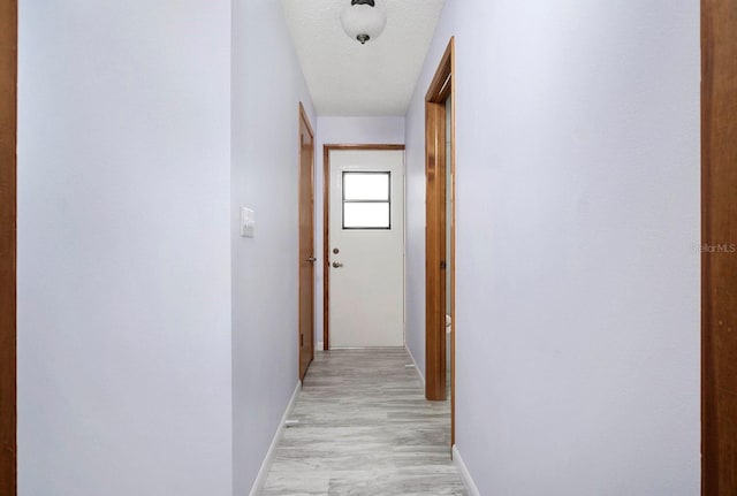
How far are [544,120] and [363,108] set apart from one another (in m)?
3.45

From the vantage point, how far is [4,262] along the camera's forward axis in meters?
0.71

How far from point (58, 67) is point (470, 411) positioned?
2.05 m

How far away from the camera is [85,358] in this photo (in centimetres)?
154

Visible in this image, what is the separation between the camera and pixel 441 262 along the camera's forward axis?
9.93 ft

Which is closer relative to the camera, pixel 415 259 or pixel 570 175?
pixel 570 175

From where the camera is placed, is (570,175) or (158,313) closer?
(570,175)

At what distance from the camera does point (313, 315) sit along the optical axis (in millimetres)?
4379

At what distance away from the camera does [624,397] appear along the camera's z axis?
0.82 meters

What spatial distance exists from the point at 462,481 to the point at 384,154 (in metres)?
3.40

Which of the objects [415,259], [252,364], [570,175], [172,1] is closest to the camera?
[570,175]

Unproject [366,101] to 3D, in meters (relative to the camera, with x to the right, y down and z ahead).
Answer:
(-0.02, -1.37, 4.18)

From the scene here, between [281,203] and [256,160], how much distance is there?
67 centimetres

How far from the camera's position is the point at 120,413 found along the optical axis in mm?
1532

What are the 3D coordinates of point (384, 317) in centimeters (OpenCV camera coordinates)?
(16, 73, 471)

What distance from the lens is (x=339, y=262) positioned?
4.70 meters

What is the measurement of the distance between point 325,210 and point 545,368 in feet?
12.0

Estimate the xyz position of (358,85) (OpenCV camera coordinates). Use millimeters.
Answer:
(-83, -1371, 3764)

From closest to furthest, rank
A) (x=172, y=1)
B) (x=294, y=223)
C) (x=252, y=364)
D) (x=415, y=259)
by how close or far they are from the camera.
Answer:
(x=172, y=1) → (x=252, y=364) → (x=294, y=223) → (x=415, y=259)

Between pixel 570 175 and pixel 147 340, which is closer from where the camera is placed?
pixel 570 175

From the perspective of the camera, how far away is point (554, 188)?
110 cm

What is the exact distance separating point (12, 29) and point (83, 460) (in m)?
1.43

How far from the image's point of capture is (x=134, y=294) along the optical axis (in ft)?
5.00
